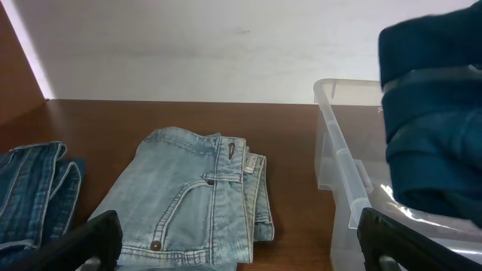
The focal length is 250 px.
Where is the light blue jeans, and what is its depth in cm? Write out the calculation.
Location: (184, 196)
Edge pixels: (107, 195), (267, 201)
Size in the image = √((267 - 107)² + (201 - 195)²) = 160 px
True size ≈ 19.4 cm
Depth = focal length × true size / size in the image = 250 × 19.4 / 160 = 30.3 cm
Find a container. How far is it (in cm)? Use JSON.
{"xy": [352, 170], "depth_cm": 17.9}
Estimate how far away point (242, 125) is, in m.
0.53
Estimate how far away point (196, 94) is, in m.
0.64
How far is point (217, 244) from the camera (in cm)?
23.3
